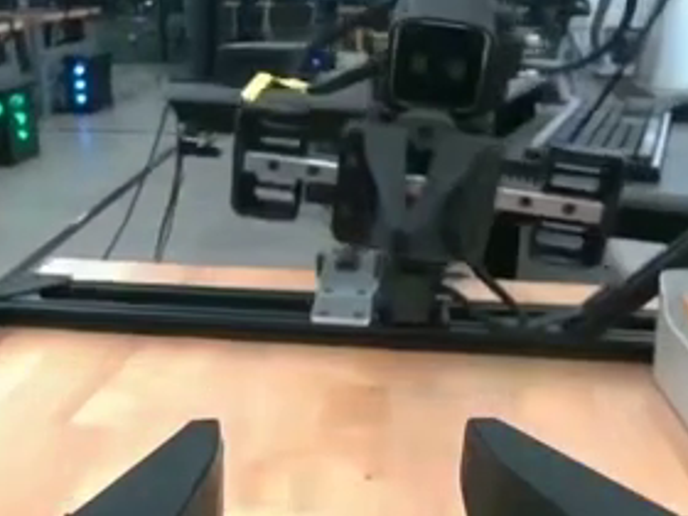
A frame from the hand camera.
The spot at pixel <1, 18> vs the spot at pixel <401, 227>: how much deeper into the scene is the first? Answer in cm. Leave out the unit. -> 462.7
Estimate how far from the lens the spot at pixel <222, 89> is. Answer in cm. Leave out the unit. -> 111.8
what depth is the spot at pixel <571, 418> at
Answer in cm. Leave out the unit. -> 57.7
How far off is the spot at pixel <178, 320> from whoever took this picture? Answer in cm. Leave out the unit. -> 68.6
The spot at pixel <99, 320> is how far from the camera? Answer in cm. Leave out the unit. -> 68.8
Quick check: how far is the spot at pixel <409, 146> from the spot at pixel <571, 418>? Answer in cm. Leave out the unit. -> 28.3
